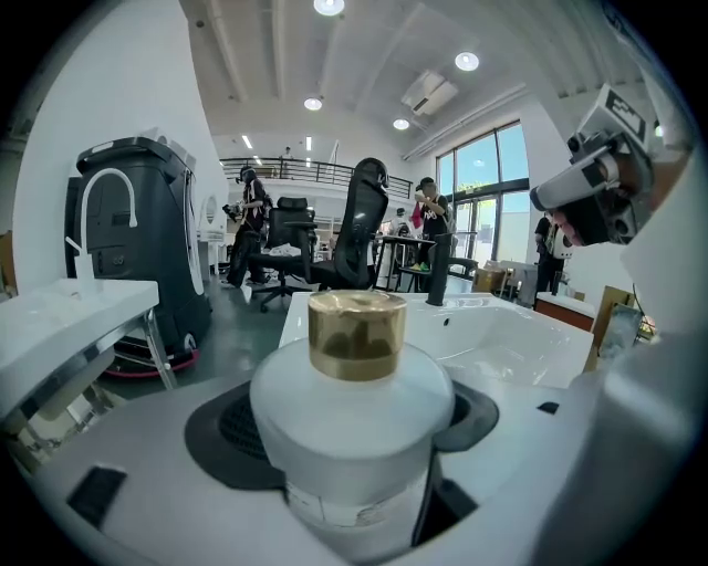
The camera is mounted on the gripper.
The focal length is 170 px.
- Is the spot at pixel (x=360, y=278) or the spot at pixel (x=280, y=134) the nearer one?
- The spot at pixel (x=360, y=278).
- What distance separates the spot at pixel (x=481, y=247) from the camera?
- 3.9 meters.
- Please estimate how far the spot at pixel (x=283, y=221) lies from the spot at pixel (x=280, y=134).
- 5.5 meters.
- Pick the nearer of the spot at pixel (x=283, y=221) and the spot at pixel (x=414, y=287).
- The spot at pixel (x=283, y=221).
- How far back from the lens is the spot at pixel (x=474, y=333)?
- 0.4 meters.
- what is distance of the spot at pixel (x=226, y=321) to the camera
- 1.0 meters.
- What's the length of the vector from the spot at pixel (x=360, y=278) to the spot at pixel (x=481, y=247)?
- 4.7 meters.
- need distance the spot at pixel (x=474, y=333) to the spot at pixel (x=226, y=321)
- 1.4 meters.
